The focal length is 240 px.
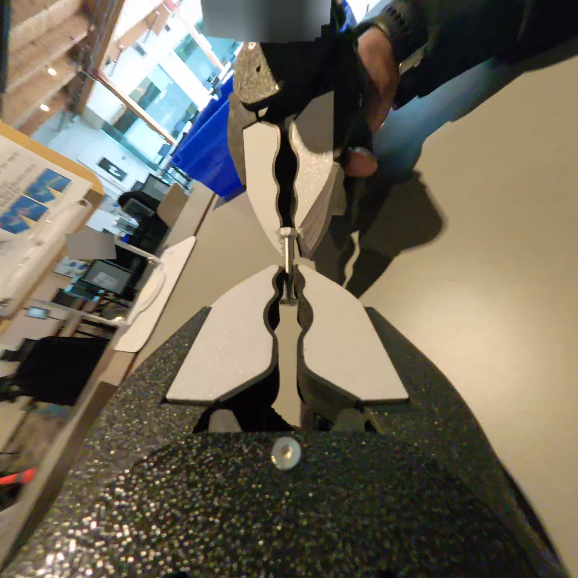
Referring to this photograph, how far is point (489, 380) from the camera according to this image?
0.354 feet

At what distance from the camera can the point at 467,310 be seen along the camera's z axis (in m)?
0.13

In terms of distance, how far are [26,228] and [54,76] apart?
24.813 ft

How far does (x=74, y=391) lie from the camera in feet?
6.98

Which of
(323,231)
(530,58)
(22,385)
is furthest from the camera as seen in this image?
(22,385)

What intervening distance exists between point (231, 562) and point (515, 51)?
0.32 metres

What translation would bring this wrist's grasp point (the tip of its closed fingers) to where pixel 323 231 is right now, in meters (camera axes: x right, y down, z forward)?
(0.021, -0.025, 0.002)

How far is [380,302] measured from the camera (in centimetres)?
15.9

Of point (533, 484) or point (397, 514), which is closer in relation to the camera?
point (397, 514)

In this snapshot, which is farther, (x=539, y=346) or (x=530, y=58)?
(x=530, y=58)

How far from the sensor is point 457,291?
0.437 ft

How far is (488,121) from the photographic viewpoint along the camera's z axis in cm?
17.2

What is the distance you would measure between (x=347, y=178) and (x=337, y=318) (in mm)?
186

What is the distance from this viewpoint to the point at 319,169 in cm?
13.6

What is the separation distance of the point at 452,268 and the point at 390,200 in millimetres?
82

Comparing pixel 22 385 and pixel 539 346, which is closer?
pixel 539 346

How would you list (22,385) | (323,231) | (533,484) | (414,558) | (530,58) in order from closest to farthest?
(414,558), (533,484), (323,231), (530,58), (22,385)

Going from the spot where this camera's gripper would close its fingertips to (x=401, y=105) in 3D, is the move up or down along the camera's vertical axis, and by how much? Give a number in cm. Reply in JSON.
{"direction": "up", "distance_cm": 15.3}

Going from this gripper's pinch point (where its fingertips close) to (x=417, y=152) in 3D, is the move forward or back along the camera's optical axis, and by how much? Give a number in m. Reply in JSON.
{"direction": "forward", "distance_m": 0.058}

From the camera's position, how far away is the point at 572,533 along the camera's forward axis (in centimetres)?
7.8

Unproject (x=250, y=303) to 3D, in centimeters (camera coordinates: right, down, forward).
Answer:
(-1.6, 0.6, 9.8)

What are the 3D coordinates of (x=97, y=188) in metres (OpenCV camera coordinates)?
(-0.353, -0.186, 0.448)

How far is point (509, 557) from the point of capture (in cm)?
3.8

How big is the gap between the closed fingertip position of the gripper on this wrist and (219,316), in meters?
0.06

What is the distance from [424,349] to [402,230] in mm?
87

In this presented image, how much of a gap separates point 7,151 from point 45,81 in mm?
7350

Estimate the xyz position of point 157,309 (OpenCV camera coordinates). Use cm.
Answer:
(-21.7, 3.4, 39.9)
